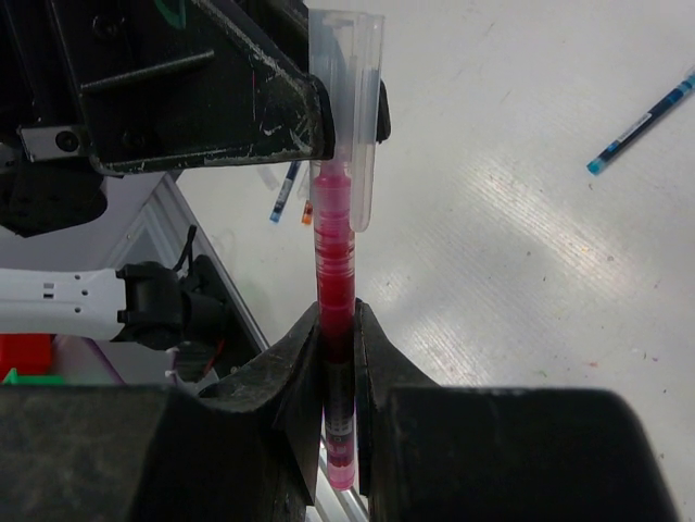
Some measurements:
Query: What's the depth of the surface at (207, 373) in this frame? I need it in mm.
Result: 560 millimeters
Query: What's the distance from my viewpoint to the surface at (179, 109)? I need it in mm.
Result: 110 millimeters
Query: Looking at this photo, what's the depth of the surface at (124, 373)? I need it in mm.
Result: 667 millimeters
